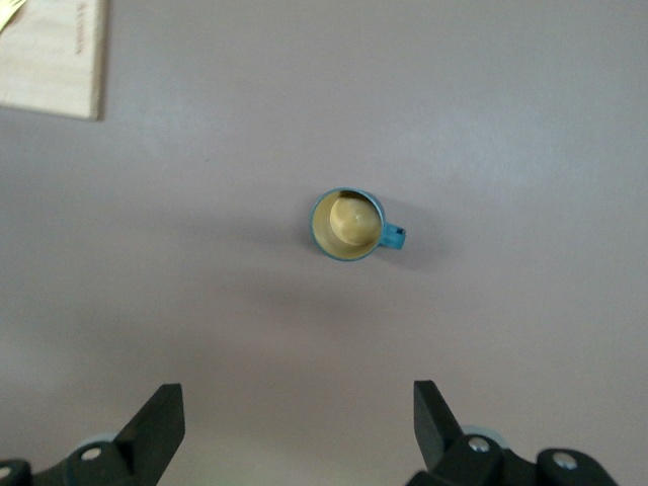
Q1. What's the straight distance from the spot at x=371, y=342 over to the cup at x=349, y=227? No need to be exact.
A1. Just about 16 cm.

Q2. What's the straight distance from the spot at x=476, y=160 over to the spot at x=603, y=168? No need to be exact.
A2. Just about 14 cm.

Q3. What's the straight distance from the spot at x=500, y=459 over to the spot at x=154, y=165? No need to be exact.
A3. Just about 59 cm.

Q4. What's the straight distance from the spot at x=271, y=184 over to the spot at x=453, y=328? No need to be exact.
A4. Just about 31 cm.

